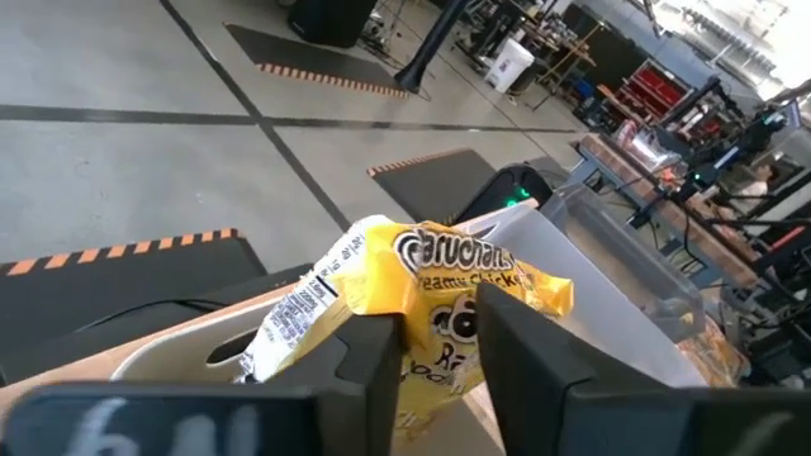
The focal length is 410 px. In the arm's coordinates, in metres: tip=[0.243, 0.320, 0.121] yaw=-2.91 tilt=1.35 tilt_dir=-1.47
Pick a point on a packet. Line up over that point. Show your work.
Packet: at (423, 266)
Where the gripper would land: (446, 303)
Gap right in the image ≈ -0.015 m
Gap up in the image ≈ -0.007 m, after correcting for the viewing angle (in raw pixels, the point is above the landing spot)
Image right, in the arm's axes = (cos(yaw), sin(yaw)) = (cos(-2.91), sin(-2.91)) = (-0.973, -0.230)
Image up, in the arm's axes = (-sin(yaw), cos(yaw)) = (0.230, -0.973)
Move = gap right × image right + gap up × image up = -0.015 × (-0.973, -0.230) + (-0.007) × (0.230, -0.973) = (0.013, 0.010) m
Goal = tip + move = (0.243, 0.320) + (0.013, 0.010) = (0.256, 0.330) m
Distance to move = √(0.013² + 0.010²) = 0.016 m
Lined up to begin with (within 0.02 m)? 0.016 < 0.02, so yes
